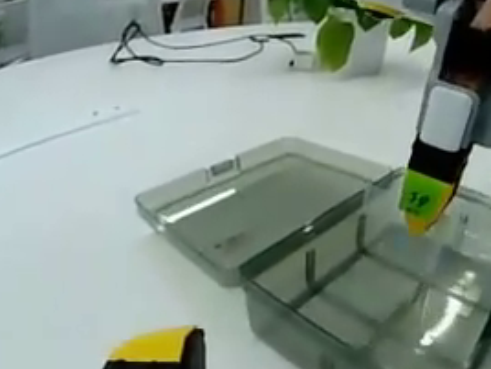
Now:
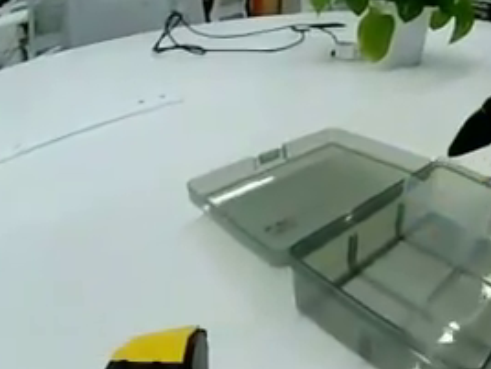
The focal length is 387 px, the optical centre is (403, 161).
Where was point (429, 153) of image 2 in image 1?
[390, 161]
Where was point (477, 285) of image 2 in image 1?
[446, 300]
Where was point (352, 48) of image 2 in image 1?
[311, 58]
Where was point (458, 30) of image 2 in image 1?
[419, 38]
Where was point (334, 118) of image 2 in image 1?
[290, 128]
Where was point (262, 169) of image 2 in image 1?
[215, 182]
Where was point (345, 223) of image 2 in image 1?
[303, 236]
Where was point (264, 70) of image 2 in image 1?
[222, 81]
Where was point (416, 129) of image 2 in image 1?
[375, 138]
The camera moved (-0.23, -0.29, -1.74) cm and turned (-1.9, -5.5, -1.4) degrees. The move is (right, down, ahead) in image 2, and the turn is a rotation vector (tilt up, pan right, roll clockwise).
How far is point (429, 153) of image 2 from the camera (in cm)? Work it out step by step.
Match in image 1: (390, 161)
Lens distortion: small
With the camera's turn undone = (390, 161) rotated by (1.9, 5.5, 1.4) degrees = (427, 148)
Shift in y = 148 - 153 = -5 px, too small to triangulate
Depth ≈ 42.4 cm
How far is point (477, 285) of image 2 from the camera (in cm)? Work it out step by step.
Match in image 1: (446, 300)
Lens distortion: too large to triangulate
Depth ≈ 25.0 cm
